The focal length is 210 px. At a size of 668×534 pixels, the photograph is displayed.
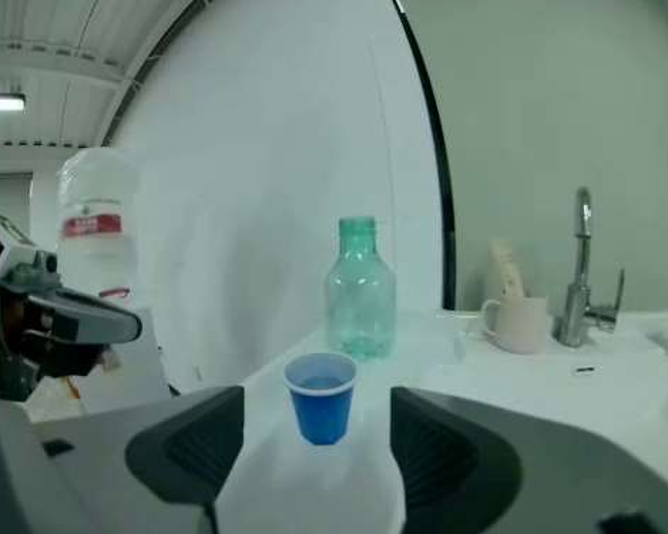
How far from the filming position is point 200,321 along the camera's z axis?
0.816 metres

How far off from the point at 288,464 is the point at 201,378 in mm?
1031

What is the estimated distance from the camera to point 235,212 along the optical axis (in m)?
0.662

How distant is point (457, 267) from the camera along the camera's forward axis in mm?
477

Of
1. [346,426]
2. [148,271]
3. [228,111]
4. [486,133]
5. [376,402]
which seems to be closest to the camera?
[346,426]

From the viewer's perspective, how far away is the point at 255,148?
1.992ft

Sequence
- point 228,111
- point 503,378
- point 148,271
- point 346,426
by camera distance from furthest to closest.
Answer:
point 148,271 → point 228,111 → point 503,378 → point 346,426

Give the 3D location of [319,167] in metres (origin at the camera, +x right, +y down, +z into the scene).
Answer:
(-0.033, -0.252, 0.519)

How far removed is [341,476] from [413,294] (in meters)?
0.370

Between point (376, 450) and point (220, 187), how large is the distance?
837mm

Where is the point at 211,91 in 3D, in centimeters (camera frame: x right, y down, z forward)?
(-50.2, -76.9, 70.0)

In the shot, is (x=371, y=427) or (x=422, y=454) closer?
(x=422, y=454)

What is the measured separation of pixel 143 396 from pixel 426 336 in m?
0.821

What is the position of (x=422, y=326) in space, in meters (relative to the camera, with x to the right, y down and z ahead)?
(0.188, 0.124, 0.431)

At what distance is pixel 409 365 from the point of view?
32.6cm

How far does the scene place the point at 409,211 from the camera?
0.441 metres

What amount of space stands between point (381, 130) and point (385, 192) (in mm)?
149

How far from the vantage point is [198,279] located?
0.792 meters

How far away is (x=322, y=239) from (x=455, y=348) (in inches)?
14.74

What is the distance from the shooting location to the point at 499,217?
44.5 centimetres

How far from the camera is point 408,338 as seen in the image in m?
0.415

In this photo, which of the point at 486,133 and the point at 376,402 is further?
the point at 486,133
